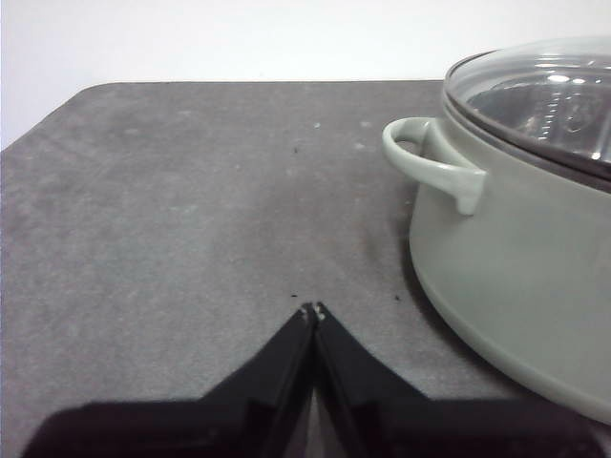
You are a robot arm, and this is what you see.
more remote of the spot at x=396, y=398 and the spot at x=254, y=72: The spot at x=254, y=72.
the spot at x=114, y=135 z-depth: 546mm.
depth gap the spot at x=513, y=211 vs the spot at x=330, y=439: 99mm.
the spot at x=242, y=23 z distance from camera: 696mm.
distance the spot at x=330, y=439 to the spot at x=406, y=349: 182mm.
the spot at x=406, y=349 camera range: 268mm.
est. distance the spot at x=513, y=211 to the spot at x=254, y=72: 630mm.
